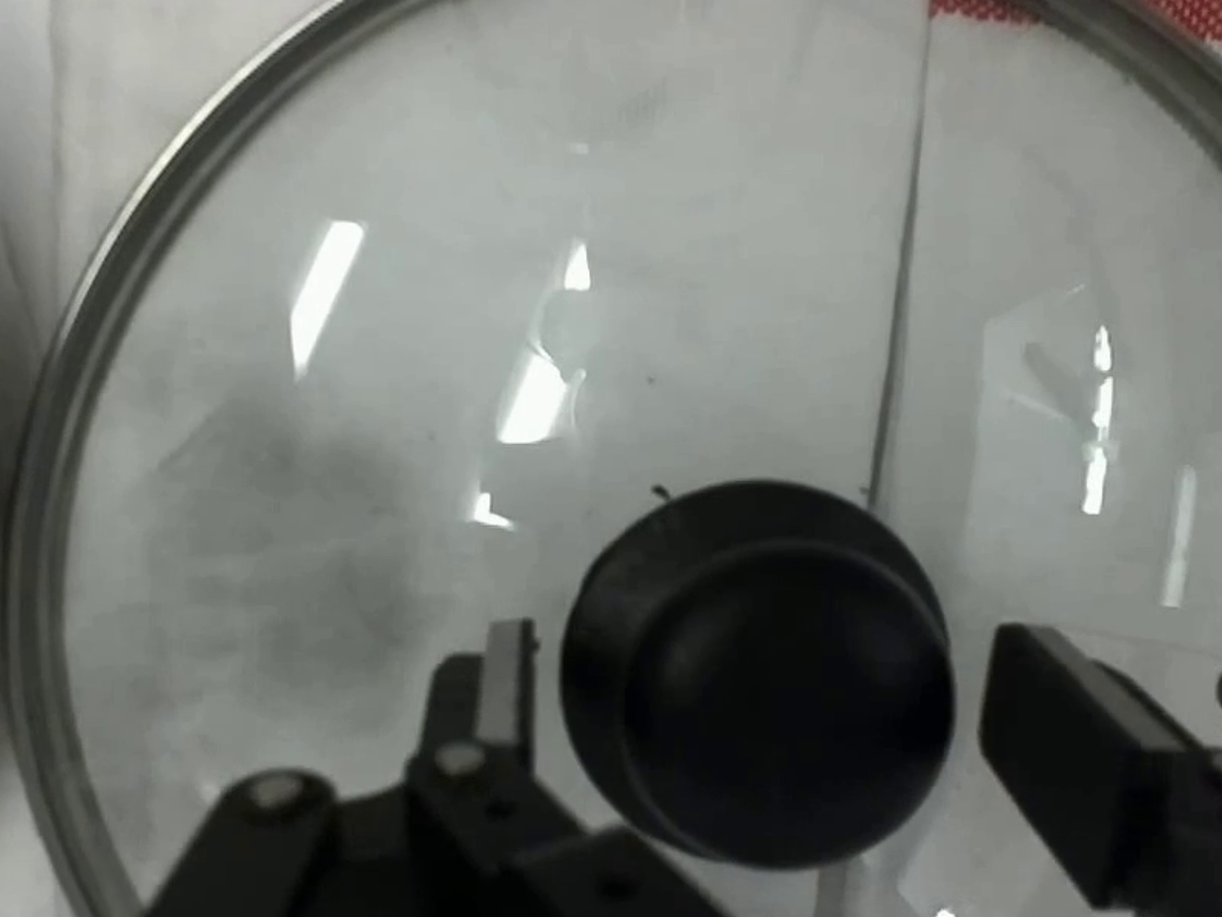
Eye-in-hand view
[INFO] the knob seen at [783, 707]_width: 57 millimeters
